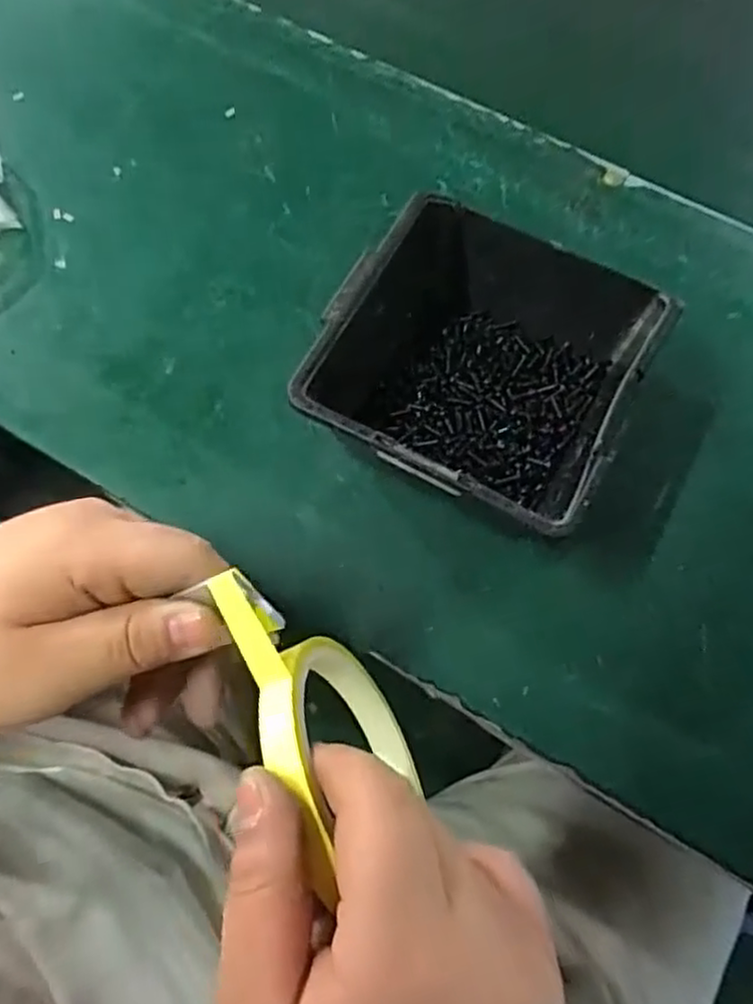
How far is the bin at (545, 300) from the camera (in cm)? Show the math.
Opposite edges: (335, 292), (620, 426)
Real size ≈ 13.4 cm
Size in the image = √((620 − 335)² + (426 − 292)²) = 315 px
Focal length ≈ 720 px
Depth = focal length × real size / size in the image = 720 × 13.4 / 315 = 30.6 cm
